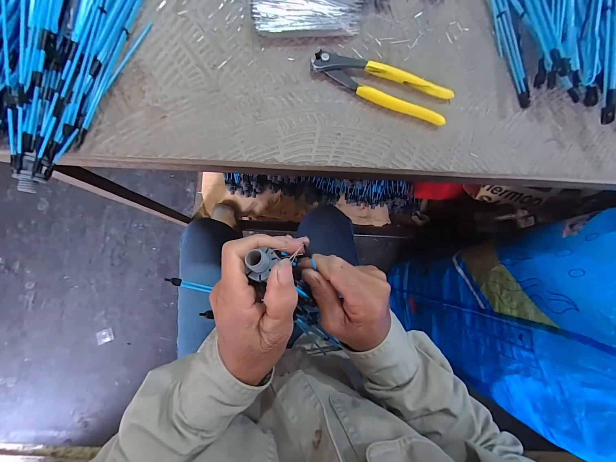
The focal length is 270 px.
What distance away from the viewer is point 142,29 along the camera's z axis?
0.32 m

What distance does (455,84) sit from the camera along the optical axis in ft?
1.06

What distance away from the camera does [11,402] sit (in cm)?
92.6

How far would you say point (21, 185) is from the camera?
258mm

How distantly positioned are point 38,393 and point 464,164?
1.42m

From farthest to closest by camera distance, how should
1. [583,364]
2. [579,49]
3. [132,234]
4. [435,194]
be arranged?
[132,234] > [435,194] > [583,364] > [579,49]

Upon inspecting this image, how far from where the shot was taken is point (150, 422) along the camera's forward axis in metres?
0.21

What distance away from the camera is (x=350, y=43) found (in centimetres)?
32.5

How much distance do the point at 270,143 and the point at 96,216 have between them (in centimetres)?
105.5

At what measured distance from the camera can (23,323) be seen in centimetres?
94.5

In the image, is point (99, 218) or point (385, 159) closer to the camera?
point (385, 159)

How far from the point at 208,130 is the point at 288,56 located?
132 mm

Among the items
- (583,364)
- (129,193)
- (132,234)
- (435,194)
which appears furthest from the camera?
(132,234)

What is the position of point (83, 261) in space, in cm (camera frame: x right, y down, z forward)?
(-83.5, 11.3, 98.5)

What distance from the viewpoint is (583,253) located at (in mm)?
386

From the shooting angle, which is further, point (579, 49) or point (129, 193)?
point (129, 193)

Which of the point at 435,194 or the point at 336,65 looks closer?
the point at 336,65

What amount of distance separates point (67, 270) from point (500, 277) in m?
1.34

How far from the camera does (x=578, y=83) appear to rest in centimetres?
28.7

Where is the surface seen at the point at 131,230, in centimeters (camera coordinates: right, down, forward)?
(-67.5, -0.1, 101.6)

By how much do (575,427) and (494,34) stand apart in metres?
0.53

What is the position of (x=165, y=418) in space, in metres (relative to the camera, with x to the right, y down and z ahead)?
(-0.116, 0.152, 0.215)

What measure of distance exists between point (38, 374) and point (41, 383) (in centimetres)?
3.1
